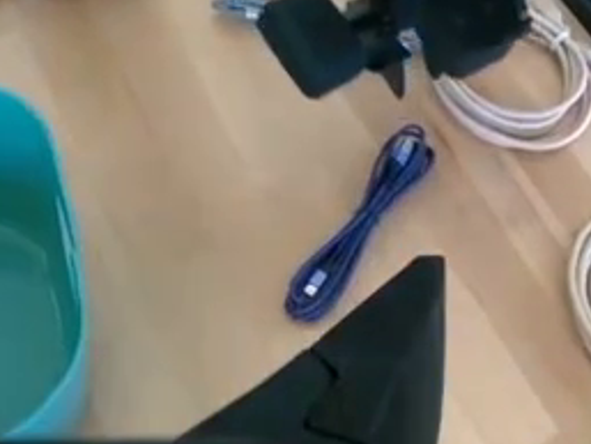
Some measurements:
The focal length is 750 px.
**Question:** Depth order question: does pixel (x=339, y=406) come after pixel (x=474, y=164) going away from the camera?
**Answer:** no

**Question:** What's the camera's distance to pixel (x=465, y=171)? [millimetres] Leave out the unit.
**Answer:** 551

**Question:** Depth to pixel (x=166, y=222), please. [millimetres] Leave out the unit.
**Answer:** 517

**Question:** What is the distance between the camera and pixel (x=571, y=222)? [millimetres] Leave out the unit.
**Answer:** 536

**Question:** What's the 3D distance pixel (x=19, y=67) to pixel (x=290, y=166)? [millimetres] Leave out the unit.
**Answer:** 200

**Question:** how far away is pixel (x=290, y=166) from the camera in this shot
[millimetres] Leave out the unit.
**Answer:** 544

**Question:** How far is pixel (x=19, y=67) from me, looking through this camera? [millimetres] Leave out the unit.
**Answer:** 567

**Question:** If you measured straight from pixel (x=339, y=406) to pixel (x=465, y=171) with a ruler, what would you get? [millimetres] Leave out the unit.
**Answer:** 504

